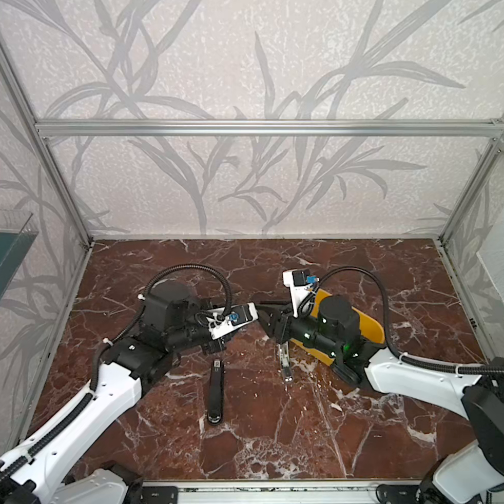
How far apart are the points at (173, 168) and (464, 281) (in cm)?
95.3
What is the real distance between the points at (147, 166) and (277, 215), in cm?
42.7
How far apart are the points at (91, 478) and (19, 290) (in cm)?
54.3
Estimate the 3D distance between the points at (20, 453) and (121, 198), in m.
0.86
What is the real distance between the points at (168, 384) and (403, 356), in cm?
56.9
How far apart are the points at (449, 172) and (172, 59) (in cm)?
82.1
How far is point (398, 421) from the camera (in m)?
0.87
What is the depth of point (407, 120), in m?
0.98
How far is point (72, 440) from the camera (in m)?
0.45
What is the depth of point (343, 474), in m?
0.80
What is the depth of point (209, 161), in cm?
106.5
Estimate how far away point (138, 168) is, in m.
1.08
